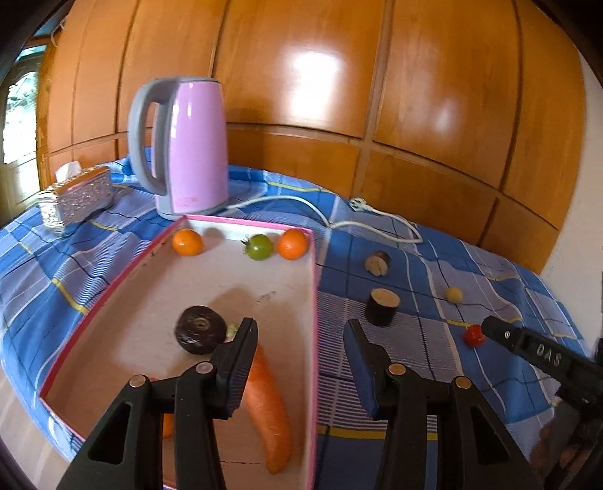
If this photo were flipped horizontally, which side would the dark wrinkled fruit located at [199, 330] be on, left or right?
right
Which way should the dark wrinkled fruit located at [199, 330] be pushed to move it toward the nearest side edge of the photo, left or right?
left
